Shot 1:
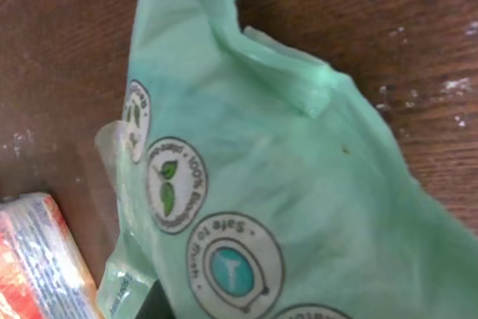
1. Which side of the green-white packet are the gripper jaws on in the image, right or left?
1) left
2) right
1) left
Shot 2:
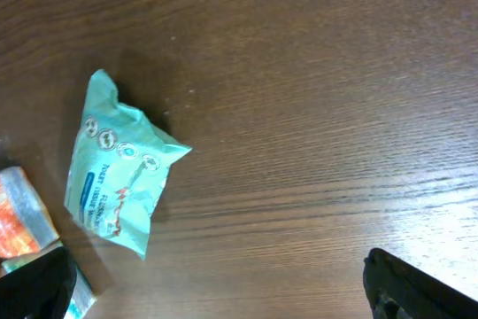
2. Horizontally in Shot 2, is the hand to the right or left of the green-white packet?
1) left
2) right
2) right
